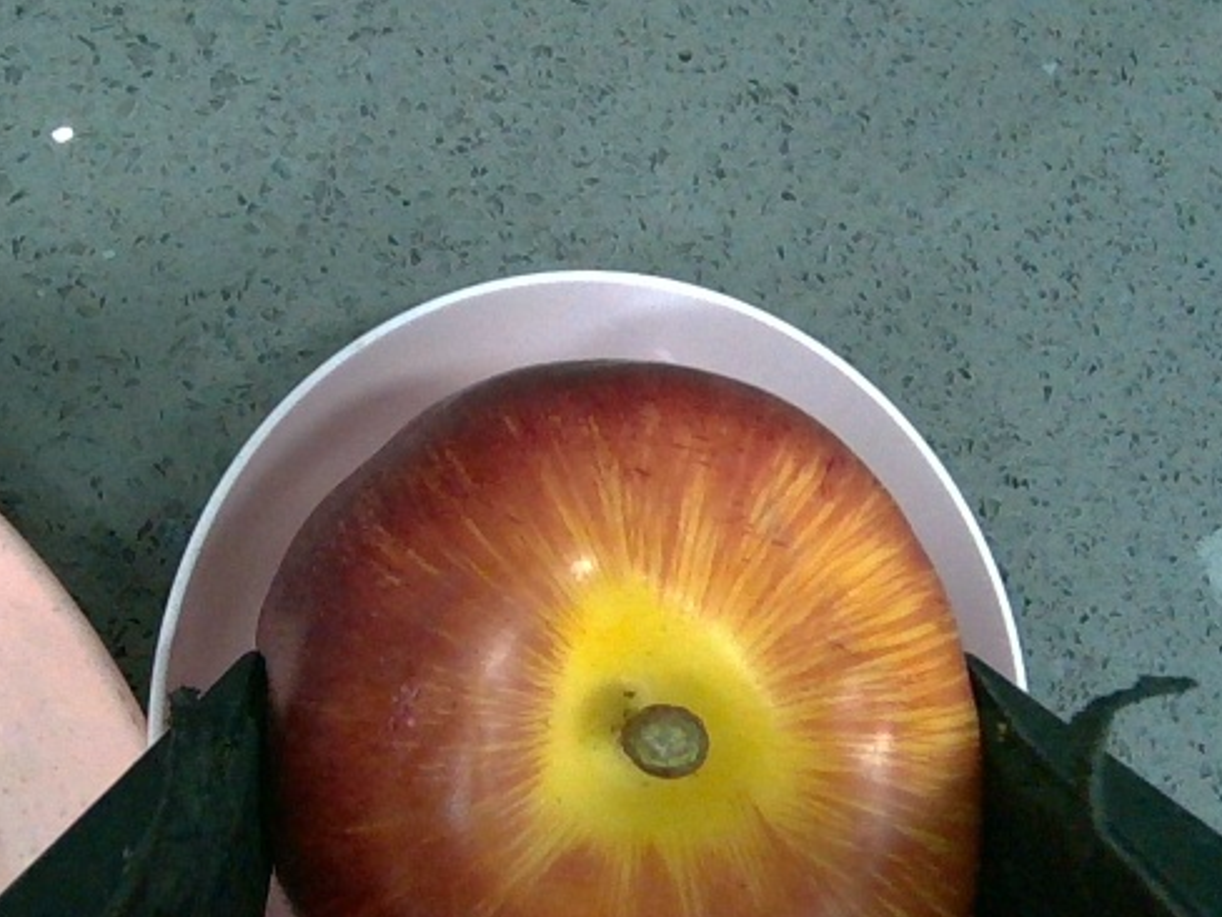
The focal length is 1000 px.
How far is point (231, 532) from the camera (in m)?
0.122
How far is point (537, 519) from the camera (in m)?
0.085
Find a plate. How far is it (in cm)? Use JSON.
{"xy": [497, 326], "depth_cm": 14.0}
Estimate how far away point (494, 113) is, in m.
0.192
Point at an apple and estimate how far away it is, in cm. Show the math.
Position in the image: (624, 722)
Edge pixels: (274, 729), (975, 729)
Span in the image = 975 - 274 = 701 px
True span ≈ 6.1 cm
Depth = focal length · true span / span in the image = 1000 · 6.1 / 701 = 8.7 cm
